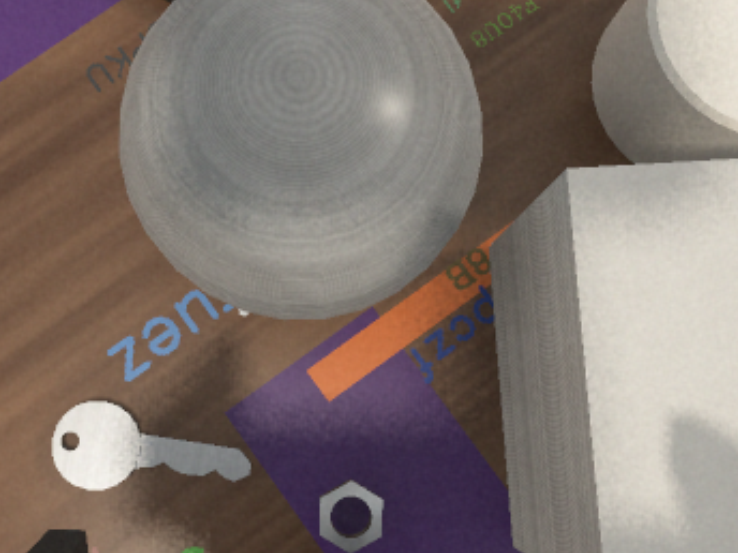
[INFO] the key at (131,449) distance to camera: 20 cm
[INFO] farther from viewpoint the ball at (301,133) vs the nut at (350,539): the nut
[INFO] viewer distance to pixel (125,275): 21 cm
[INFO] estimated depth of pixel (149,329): 20 cm
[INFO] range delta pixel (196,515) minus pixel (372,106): 5 cm
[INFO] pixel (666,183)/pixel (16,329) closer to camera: pixel (666,183)
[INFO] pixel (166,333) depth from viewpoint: 20 cm
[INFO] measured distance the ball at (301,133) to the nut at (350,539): 9 cm
